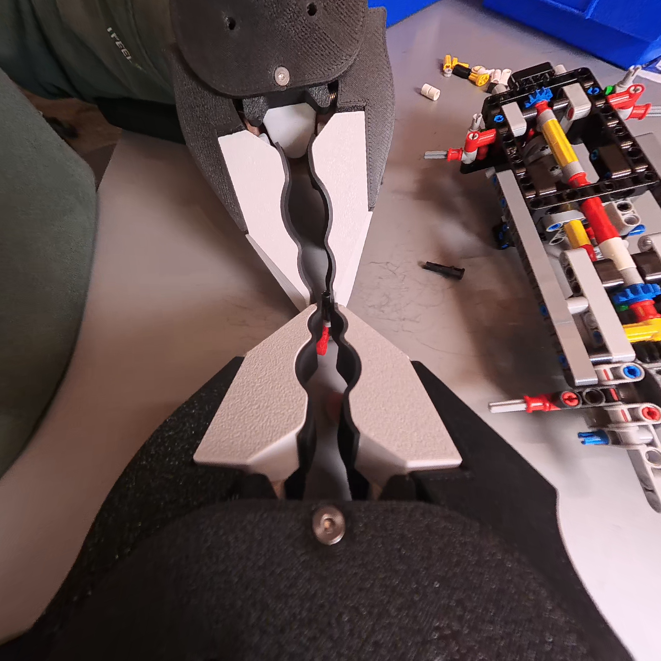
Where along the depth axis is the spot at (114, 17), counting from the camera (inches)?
The spot at (114, 17) is at a depth of 7.5 inches.
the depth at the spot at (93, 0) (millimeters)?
Seen from the camera, the spot at (93, 0) lies at a depth of 189 millimeters.
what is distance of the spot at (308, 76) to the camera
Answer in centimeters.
Along the camera's viewing axis, the spot at (308, 76) is 11.0 centimeters out.
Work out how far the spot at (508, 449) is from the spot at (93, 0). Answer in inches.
The distance from the spot at (508, 449) to the spot at (93, 0) is 13.7 inches.
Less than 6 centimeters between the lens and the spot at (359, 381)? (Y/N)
N
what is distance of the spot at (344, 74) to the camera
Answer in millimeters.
The spot at (344, 74) lies at roughly 114 millimeters from the camera.
